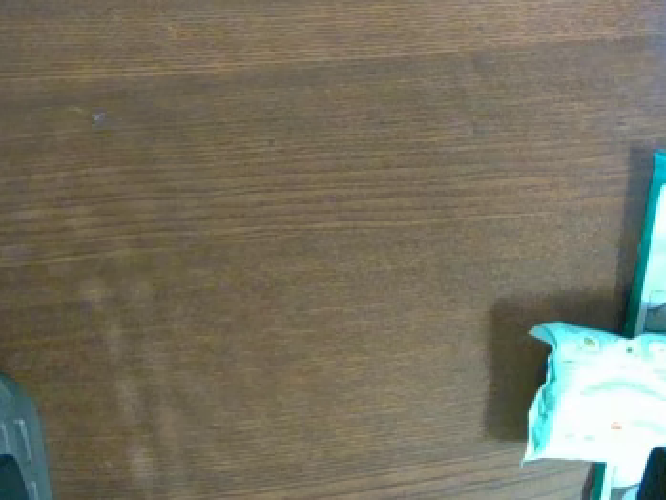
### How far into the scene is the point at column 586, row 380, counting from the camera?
32.2 cm

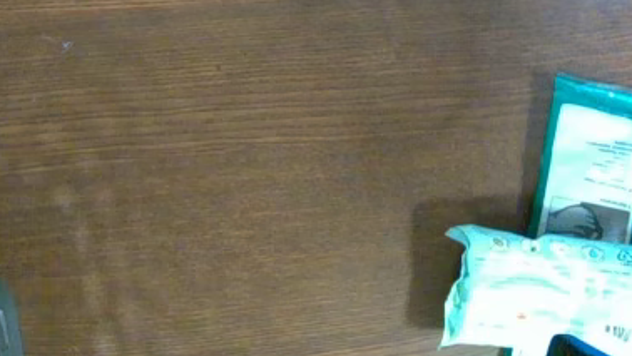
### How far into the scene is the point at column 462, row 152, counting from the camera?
37.9 cm

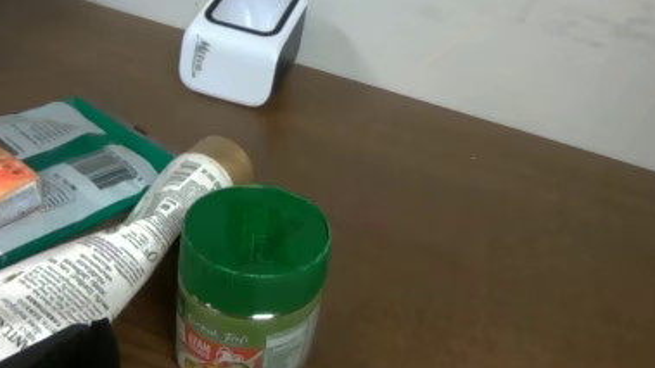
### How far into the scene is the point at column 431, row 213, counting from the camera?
44.3 cm

